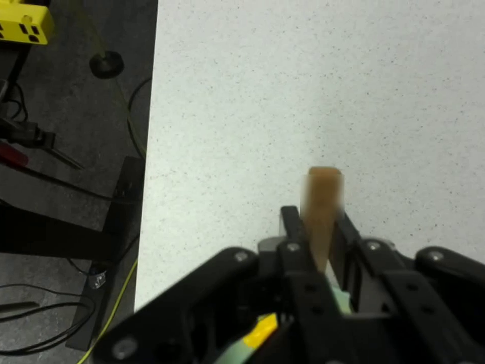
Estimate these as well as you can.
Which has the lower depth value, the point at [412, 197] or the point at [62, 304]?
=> the point at [412, 197]
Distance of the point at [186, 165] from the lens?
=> approximately 40.2 centimetres
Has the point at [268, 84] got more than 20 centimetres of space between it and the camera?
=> yes
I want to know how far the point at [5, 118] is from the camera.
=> approximately 40.5 centimetres
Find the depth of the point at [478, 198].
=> approximately 40.0 centimetres
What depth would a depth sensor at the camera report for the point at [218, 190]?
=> approximately 39.6 centimetres
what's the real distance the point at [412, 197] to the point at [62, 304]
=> approximately 103.5 centimetres
